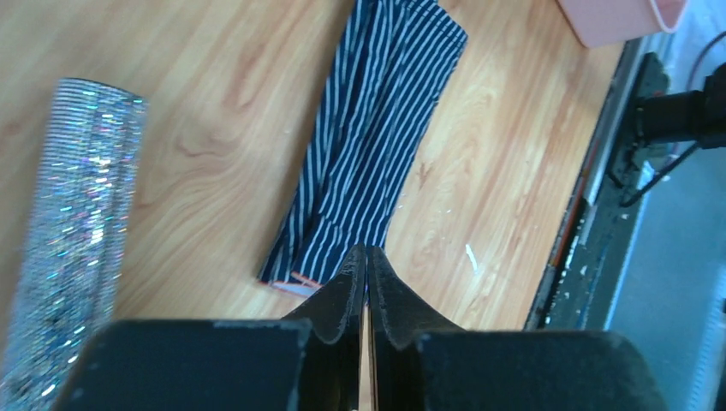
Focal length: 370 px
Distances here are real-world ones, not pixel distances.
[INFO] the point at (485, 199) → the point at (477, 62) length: 5.2 in.
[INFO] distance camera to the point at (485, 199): 14.3 in.
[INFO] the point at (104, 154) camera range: 6.9 in.
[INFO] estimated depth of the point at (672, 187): 22.7 in.
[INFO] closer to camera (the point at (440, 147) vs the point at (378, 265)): The point at (378, 265).
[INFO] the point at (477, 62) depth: 13.8 in.
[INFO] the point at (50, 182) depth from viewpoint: 6.6 in.
